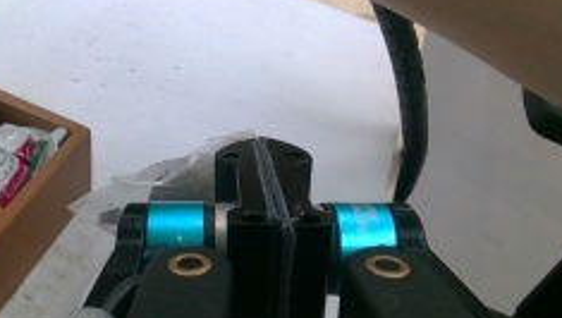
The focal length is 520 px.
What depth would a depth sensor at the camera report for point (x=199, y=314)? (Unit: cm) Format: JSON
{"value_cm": 6}
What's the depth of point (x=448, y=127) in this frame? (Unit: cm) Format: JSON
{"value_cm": 161}
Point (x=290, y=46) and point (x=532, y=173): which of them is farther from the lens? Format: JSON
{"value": "point (x=532, y=173)"}
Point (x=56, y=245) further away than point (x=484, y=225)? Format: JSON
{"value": false}
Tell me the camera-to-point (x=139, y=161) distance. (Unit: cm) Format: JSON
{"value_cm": 32}
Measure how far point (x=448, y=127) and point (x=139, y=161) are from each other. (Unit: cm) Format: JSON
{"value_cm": 142}
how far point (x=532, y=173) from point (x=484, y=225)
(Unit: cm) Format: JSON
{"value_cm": 30}
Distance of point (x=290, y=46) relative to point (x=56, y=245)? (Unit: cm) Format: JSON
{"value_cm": 26}
